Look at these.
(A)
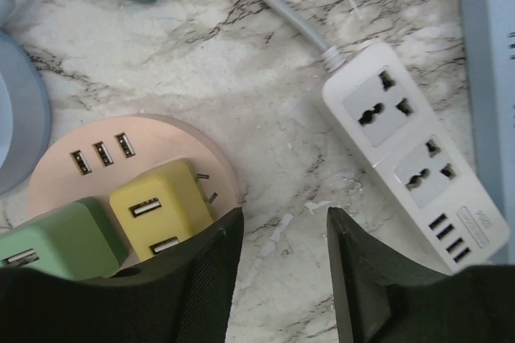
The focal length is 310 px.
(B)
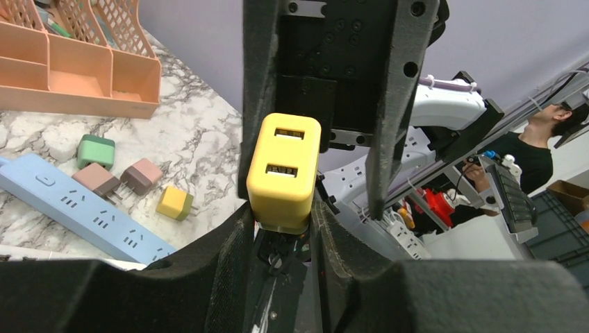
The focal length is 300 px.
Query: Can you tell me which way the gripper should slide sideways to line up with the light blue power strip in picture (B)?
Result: left
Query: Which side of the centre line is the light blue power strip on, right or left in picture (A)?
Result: right
